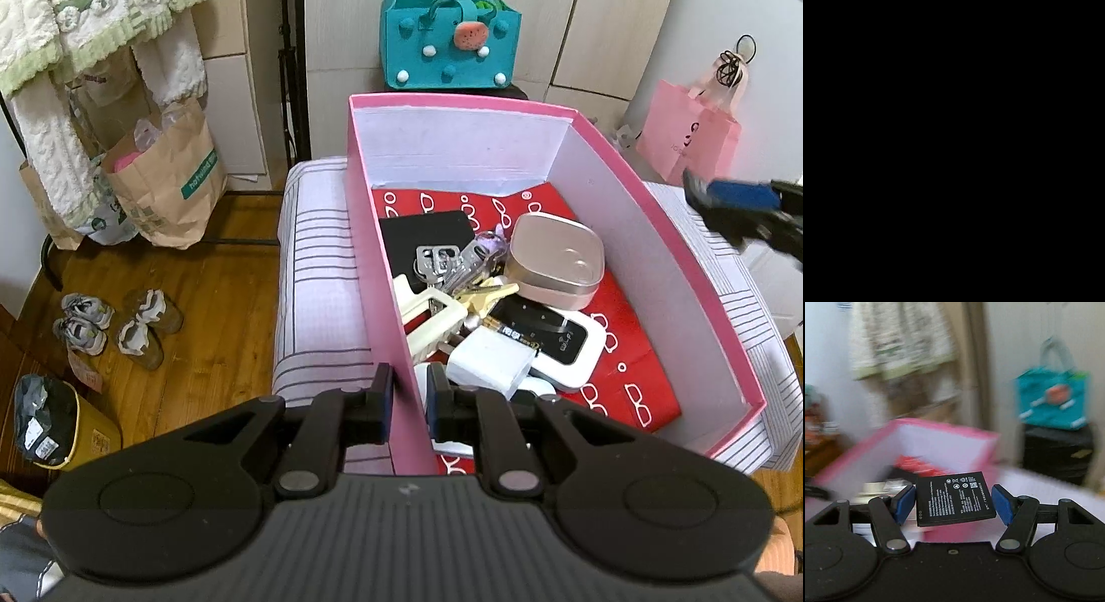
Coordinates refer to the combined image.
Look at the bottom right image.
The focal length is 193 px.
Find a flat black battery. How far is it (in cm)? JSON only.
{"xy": [955, 499], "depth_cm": 12.3}
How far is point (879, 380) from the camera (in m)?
0.893
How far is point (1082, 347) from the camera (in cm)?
60.0
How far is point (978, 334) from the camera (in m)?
0.839
